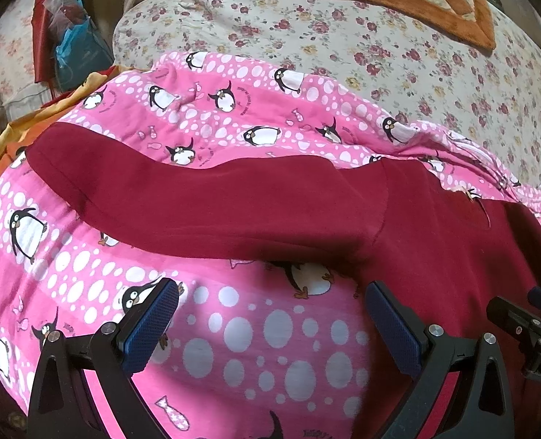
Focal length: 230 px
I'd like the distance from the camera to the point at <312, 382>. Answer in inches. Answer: 4.0 in
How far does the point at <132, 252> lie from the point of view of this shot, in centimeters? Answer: 16.7 cm
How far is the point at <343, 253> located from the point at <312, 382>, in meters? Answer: 0.087 m
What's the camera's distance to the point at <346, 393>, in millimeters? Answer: 95 mm
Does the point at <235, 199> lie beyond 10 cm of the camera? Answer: yes
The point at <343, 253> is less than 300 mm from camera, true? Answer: yes
